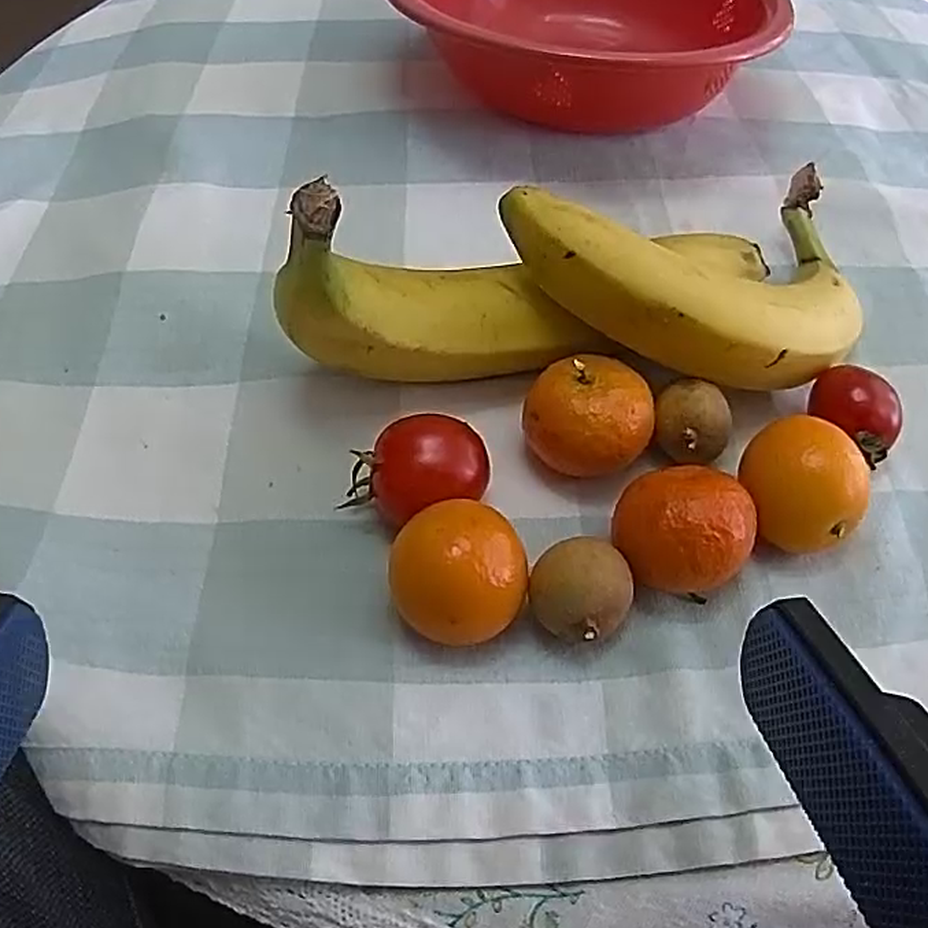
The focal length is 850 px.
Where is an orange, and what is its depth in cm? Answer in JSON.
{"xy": [459, 559], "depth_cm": 19.9}
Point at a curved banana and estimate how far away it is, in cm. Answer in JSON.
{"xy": [703, 324], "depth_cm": 22.8}
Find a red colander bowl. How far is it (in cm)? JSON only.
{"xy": [566, 21], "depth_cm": 44.0}
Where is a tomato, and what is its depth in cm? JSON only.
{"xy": [421, 459], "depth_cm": 22.5}
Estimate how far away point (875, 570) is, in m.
0.216
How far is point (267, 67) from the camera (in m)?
0.418
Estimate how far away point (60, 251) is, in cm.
33.0
